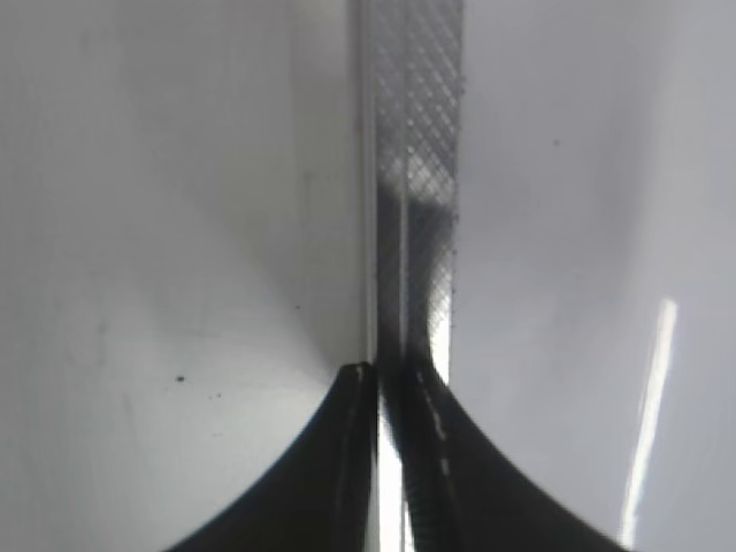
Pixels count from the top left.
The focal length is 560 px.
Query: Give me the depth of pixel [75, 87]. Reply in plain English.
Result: I'd estimate 0.099 meters.
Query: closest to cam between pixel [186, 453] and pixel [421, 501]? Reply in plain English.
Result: Pixel [421, 501], I think.
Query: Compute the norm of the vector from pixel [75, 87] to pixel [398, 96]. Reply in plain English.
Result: Straight line: 0.057 meters.
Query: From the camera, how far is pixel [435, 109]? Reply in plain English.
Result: 0.103 meters from the camera.
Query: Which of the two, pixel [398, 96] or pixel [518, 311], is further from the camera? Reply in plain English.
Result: That would be pixel [518, 311].
